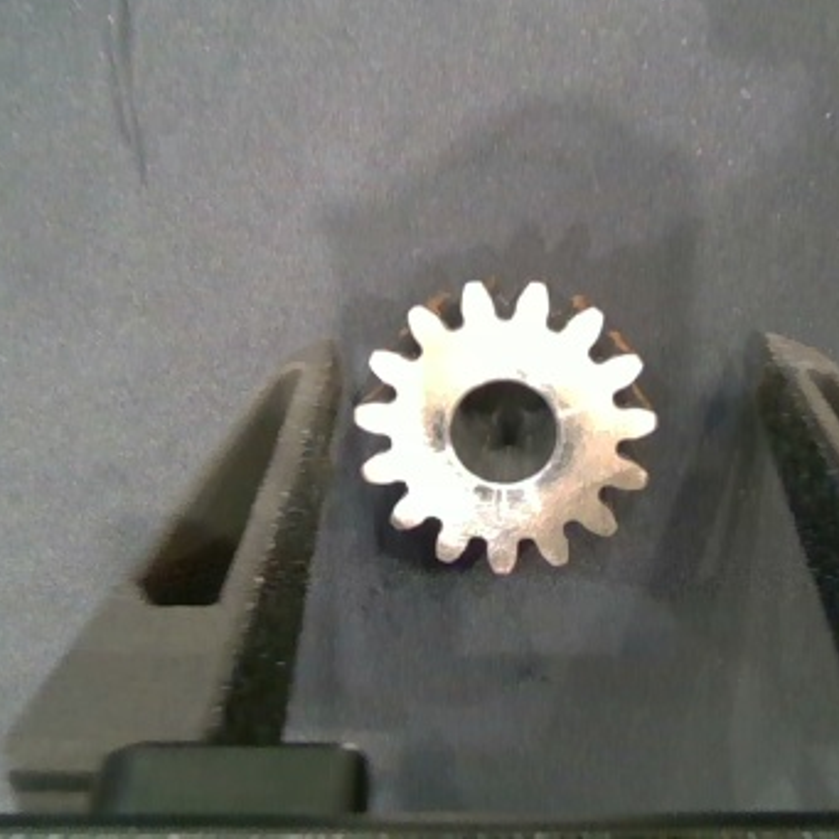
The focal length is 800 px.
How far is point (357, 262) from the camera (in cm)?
13.2
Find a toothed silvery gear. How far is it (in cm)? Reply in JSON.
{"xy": [503, 421], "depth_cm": 12.0}
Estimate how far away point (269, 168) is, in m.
0.130
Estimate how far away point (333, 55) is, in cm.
12.6
